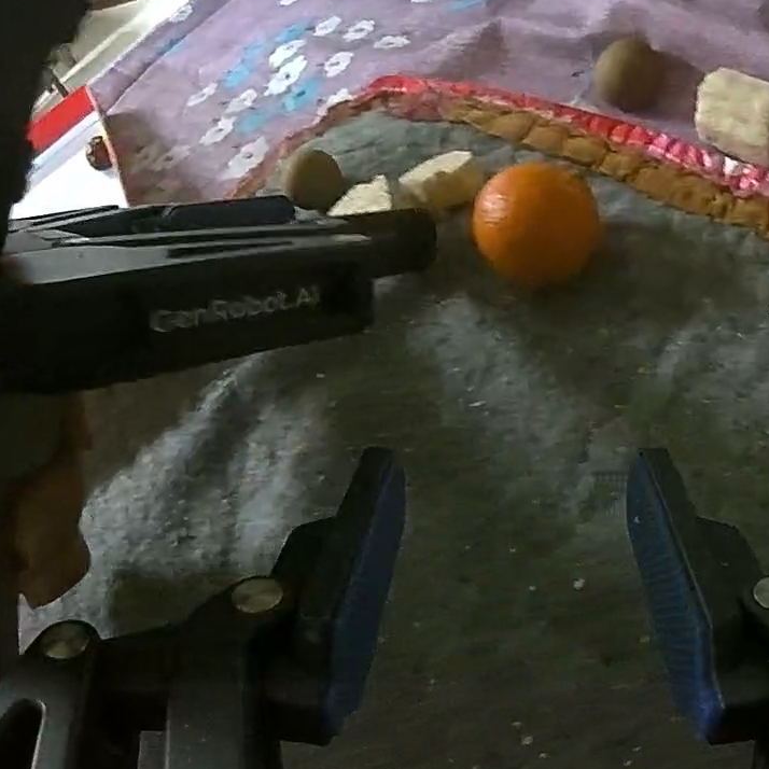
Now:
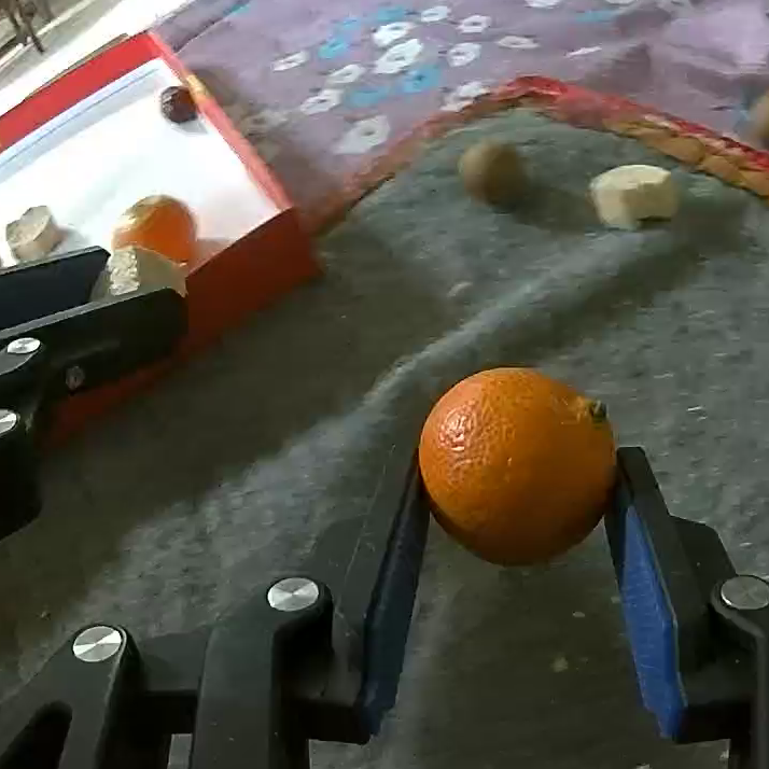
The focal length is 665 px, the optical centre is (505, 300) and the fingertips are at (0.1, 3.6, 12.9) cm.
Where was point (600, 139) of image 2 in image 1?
[431, 130]
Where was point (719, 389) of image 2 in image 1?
[508, 380]
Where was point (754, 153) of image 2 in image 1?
[588, 117]
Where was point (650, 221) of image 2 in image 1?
[455, 209]
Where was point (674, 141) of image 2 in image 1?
[503, 119]
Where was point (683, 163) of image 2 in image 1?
[508, 141]
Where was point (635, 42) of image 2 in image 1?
[490, 21]
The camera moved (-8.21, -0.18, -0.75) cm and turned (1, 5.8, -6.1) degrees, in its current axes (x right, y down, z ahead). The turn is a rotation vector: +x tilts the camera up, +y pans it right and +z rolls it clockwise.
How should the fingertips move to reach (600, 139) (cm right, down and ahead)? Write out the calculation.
Match in image 1: (431, 130)
Lens distortion: small
Without the rotation = (431, 130) rotated by (-1, -5.8, 6.1) degrees = (381, 129)
Shift in x = 381 - 600 = -219 px
Pixels from centre = 381 - 505 = -124 px
Depth = (focal length * move right - pixels from centre * move ahead) / shift = (665 * (-8.21) - (-124) * (-0.75)) / (-219) = (-5459.65 - 93) / (-219) = -5552.65 / (-219) = 25.4 cm
Right of the camera: about 3.7 cm
Down from the camera: about -6.3 cm
Offset = (right, down, depth) - fingertips = (3.7, -6.3, 25.4) - (0.1, 3.6, 12.9) = (3.6, -9.9, 12.5) cm
Is that point where the fingertips would close? no
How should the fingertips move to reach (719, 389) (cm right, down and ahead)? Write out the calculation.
Match in image 1: (508, 380)
Lens distortion: small
Without the rotation = (508, 380) rotated by (-1, -5.8, 6.1) degrees = (431, 389)
Shift in x = 431 - 719 = -288 px
Pixels from centre = 431 - 505 = -74 px
Depth = (focal length * move right - pixels from centre * move ahead) / shift = (665 * (-8.21) - (-74) * (-0.75)) / (-288) = (-5459.65 - 55.5) / (-288) = -5515.15 / (-288) = 19.1 cm
Right of the camera: about 6.5 cm
Down from the camera: about 2.7 cm
Offset = (right, down, depth) - fingertips = (6.5, 2.7, 19.1) - (0.1, 3.6, 12.9) = (6.4, -0.9, 6.2) cm
Is that point where the fingertips would close? no
